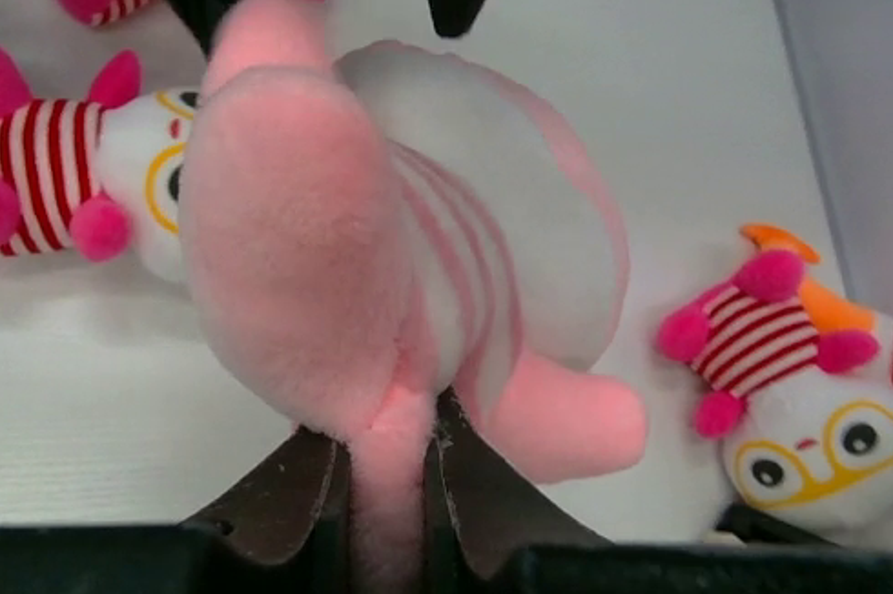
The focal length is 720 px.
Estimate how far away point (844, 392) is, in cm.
46.8
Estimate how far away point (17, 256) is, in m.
0.409
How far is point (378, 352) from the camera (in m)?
0.111
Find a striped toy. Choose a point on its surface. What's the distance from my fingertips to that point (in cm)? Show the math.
Where the fingertips would meet: at (393, 391), depth ≈ 14.9 cm
Striped toy: at (822, 450), depth ≈ 45.9 cm
Forward = object depth - fingertip depth = 45.9 - 14.9 = 31.0 cm
Right of the fingertips ≈ 27.1 cm
Down from the fingertips ≈ 8.2 cm
Total distance = sqrt(forward^2 + right^2 + down^2) = sqrt(31.0^2 + 27.1^2 + 8.2^2) = 42.0 cm
